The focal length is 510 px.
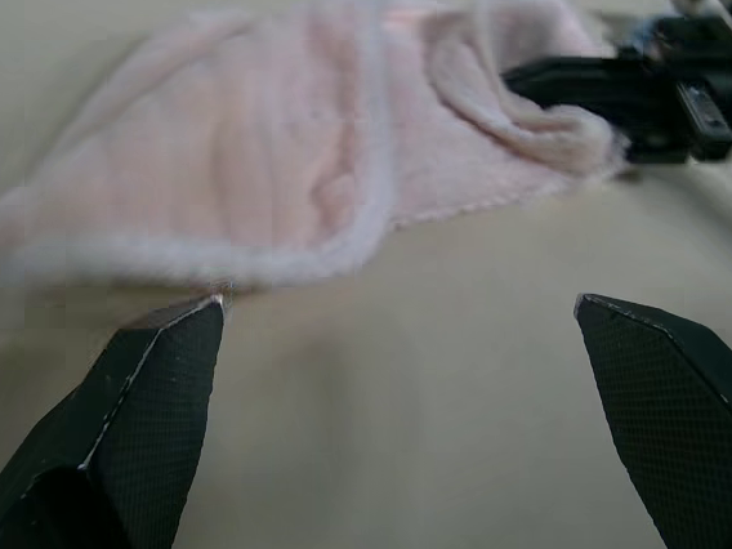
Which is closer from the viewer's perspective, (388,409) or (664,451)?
(664,451)

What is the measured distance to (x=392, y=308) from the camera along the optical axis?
149 millimetres

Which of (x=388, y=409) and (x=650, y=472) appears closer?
(x=650, y=472)

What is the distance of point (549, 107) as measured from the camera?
23.2cm

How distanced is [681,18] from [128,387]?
0.896 ft

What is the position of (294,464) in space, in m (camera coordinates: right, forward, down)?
(-0.016, 0.111, 0.041)

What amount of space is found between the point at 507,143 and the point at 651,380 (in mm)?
161

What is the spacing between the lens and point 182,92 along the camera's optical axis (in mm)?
142

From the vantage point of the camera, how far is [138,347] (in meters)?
0.069

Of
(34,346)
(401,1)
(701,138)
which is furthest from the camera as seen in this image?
(401,1)

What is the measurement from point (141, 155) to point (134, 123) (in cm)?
1.2

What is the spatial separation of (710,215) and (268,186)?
251 millimetres

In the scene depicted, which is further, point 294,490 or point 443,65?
point 443,65

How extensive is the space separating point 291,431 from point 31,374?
5.5 centimetres

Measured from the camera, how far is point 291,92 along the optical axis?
16.3cm

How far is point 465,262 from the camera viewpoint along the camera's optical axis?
0.579ft

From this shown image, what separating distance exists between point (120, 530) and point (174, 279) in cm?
5.9

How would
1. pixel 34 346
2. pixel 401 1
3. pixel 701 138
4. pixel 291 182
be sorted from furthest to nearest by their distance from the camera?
pixel 401 1, pixel 701 138, pixel 291 182, pixel 34 346

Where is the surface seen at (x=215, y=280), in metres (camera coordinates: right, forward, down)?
(-0.035, 0.117, 0.001)

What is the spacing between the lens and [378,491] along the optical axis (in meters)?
0.117

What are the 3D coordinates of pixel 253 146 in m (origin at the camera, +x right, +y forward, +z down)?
(-0.032, 0.141, -0.036)

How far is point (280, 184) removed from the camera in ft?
0.456

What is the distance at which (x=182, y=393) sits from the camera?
7.8 centimetres
